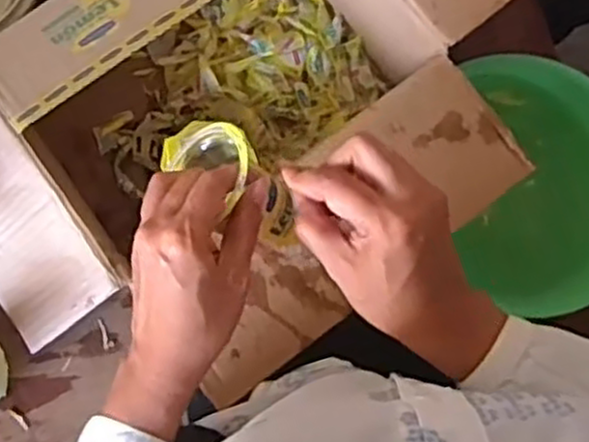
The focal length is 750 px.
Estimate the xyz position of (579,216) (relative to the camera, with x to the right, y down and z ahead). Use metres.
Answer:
(0.269, -0.006, 0.764)

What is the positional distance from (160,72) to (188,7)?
18.3 centimetres

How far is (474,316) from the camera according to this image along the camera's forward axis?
44.5 centimetres

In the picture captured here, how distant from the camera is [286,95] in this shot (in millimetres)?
739

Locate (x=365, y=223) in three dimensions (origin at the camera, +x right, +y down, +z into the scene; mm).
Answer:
(37, 1, 412)

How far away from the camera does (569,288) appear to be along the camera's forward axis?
0.79 metres

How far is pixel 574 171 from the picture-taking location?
29.73 inches

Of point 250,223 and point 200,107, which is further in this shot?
point 200,107

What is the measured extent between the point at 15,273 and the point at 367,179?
346mm

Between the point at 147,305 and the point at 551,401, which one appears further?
the point at 147,305

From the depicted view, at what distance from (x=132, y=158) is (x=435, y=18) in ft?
1.00

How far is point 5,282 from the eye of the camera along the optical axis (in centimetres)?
62.5

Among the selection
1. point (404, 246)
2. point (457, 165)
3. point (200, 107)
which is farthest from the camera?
point (200, 107)

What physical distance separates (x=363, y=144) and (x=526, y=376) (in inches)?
6.06

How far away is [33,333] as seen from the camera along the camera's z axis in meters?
0.63

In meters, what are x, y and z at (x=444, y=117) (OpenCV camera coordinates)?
(0.124, -0.088, 0.653)

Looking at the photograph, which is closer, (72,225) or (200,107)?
(72,225)

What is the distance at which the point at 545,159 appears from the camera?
77.1 cm

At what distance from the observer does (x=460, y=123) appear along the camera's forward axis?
0.66 m

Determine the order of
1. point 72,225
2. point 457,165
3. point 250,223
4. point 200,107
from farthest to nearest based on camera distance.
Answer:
point 200,107
point 457,165
point 72,225
point 250,223

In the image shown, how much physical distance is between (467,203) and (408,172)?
0.24 meters

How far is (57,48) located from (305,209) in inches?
10.45

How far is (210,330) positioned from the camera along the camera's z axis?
424 millimetres
